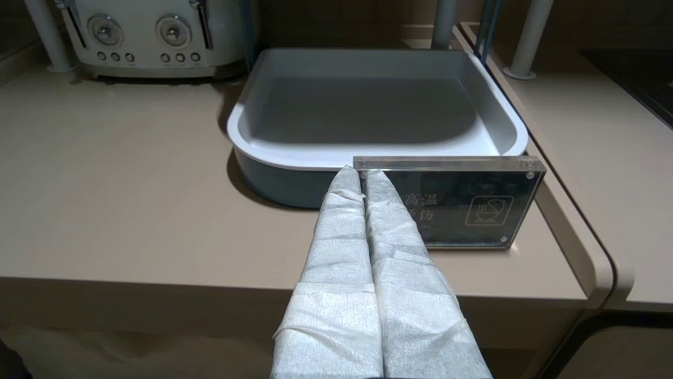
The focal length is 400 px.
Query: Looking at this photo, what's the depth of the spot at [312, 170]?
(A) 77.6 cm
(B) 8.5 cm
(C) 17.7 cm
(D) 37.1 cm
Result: D
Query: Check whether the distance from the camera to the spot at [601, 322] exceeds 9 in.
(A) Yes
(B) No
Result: A
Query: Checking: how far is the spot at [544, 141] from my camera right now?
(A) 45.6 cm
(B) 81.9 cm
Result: A
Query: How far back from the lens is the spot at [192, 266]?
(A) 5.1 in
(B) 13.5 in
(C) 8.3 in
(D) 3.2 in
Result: B
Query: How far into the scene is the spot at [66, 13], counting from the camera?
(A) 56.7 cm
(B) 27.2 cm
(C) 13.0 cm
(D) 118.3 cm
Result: A
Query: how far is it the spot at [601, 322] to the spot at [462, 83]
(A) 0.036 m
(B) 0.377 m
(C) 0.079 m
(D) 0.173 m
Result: B
